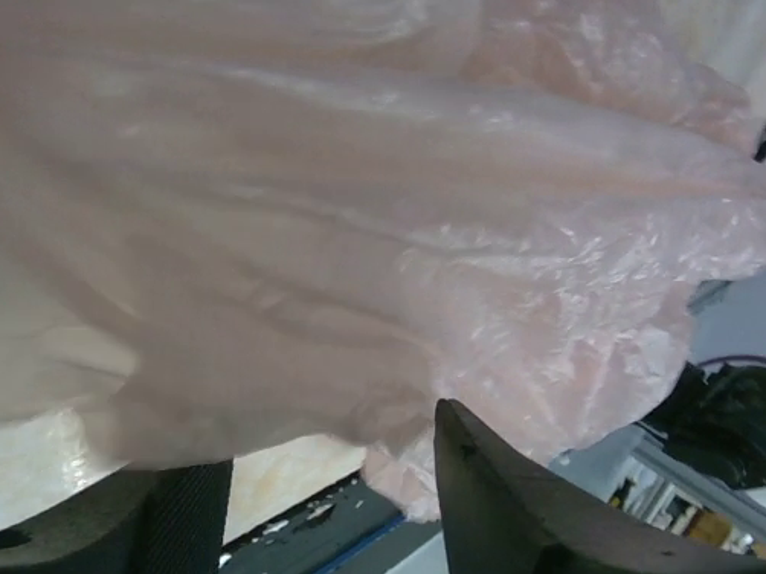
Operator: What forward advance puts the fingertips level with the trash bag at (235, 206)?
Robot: 4.8 cm forward.
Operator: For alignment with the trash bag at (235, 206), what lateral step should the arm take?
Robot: Roughly 2.5 cm left for the trash bag at (235, 206).
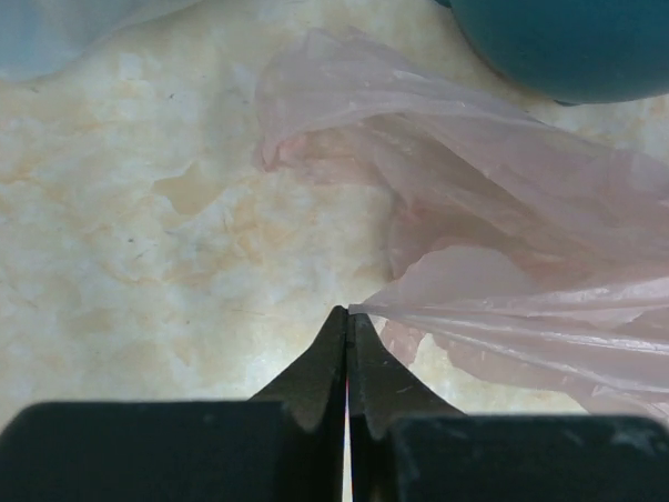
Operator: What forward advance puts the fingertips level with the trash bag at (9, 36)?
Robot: 14.7 cm forward.
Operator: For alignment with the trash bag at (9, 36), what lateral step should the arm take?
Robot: Roughly 16.4 cm left for the trash bag at (9, 36).
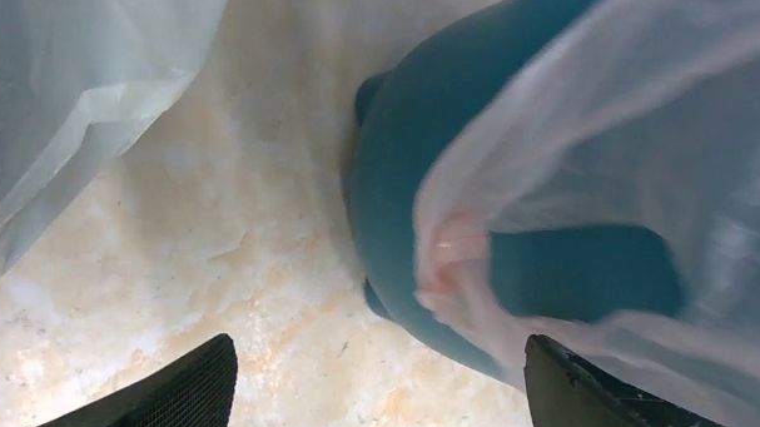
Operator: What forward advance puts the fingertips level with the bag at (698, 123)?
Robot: 2.9 cm forward.
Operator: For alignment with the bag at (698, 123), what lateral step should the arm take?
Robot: Roughly 7.5 cm right for the bag at (698, 123).
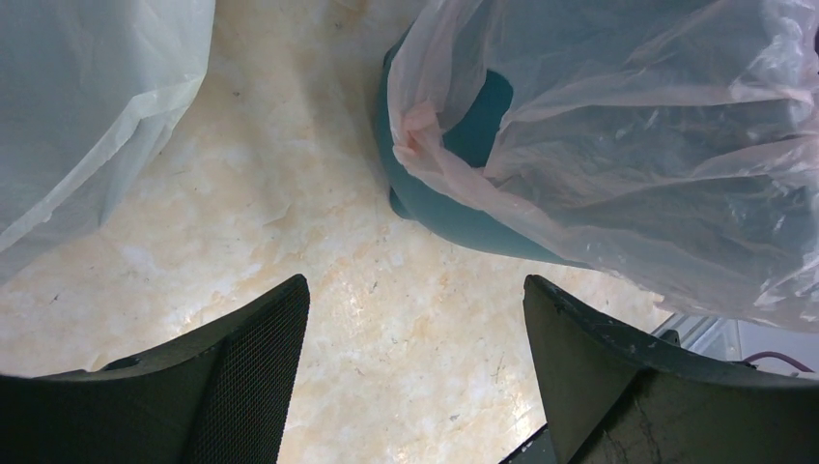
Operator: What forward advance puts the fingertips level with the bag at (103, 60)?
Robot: 6.0 cm forward.
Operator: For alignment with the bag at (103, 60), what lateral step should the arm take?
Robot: Roughly 11.2 cm left for the bag at (103, 60).
